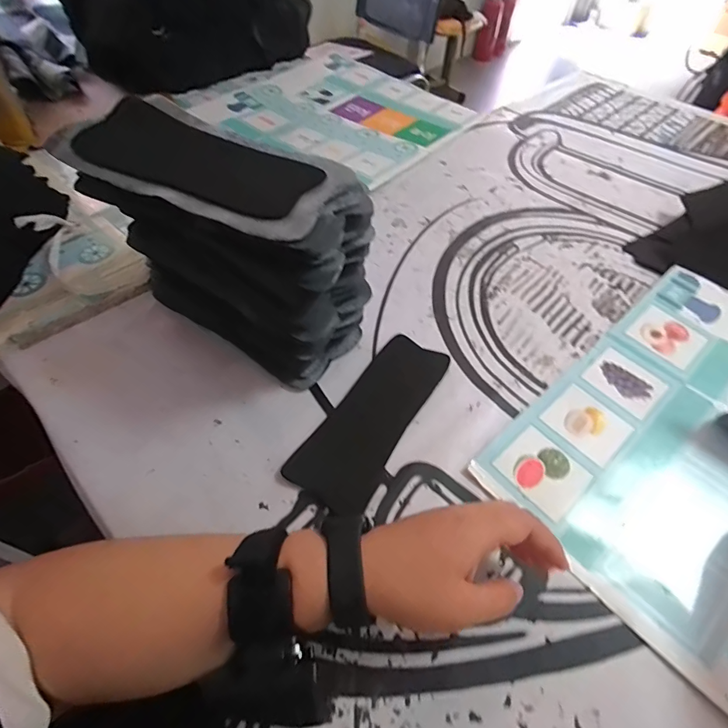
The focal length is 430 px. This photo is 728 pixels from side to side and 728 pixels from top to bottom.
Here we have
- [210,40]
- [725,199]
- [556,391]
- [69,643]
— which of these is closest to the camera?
[69,643]

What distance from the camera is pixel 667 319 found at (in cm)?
47.3

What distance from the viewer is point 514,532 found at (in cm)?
26.0

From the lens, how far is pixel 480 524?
0.843 ft

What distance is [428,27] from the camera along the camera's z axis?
1.716 metres

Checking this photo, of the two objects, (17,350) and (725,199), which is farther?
(725,199)

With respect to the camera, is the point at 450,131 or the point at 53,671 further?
the point at 450,131

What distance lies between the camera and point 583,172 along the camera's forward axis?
0.686m

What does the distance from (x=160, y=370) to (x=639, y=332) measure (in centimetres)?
50.5

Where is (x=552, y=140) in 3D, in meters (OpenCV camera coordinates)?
(0.328, -0.389, 0.745)

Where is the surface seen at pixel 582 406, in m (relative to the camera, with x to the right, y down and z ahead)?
(0.210, 0.041, 0.410)

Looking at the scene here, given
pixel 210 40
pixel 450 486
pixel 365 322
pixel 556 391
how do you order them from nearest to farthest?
pixel 450 486 < pixel 556 391 < pixel 365 322 < pixel 210 40

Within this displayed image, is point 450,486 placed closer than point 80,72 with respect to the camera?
Yes

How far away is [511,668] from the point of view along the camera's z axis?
0.285 meters

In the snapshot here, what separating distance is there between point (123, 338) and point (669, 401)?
1.823 ft

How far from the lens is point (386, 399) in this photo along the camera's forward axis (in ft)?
1.332

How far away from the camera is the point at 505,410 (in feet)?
1.322

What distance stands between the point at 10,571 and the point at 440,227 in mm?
542

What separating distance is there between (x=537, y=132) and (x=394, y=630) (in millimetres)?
811

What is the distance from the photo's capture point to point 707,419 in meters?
0.403

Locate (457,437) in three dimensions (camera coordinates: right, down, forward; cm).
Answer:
(8.4, 6.6, 38.5)

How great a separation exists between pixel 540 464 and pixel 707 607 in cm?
14.4

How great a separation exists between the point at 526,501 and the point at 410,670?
0.504 ft
